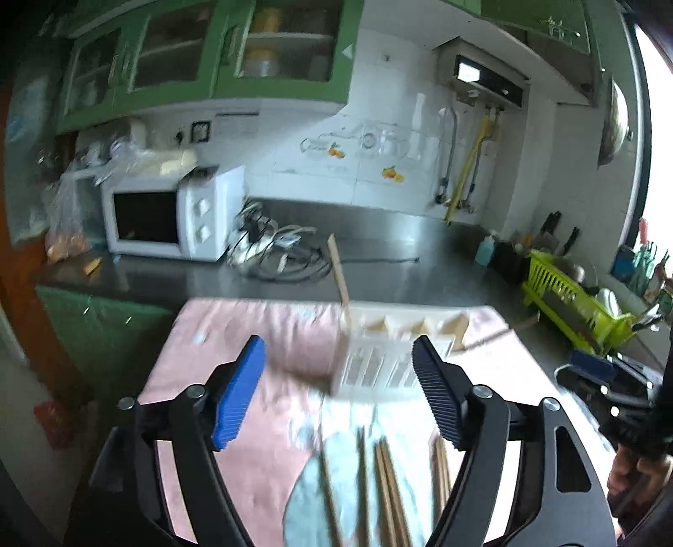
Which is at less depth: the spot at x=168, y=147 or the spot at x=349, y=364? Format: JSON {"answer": "spot at x=349, y=364"}
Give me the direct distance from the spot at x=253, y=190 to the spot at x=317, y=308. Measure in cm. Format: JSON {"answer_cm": 62.6}
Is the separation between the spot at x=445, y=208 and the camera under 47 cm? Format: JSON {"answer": false}
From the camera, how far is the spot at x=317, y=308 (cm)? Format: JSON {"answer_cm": 55.9}
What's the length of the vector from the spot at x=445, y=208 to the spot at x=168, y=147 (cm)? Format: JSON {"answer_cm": 121.6}
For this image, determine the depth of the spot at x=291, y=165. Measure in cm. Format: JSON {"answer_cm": 92.4}
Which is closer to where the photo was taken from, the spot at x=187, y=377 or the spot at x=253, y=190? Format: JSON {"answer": "spot at x=187, y=377"}
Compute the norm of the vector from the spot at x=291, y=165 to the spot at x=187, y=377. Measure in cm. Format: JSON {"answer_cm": 82.6}
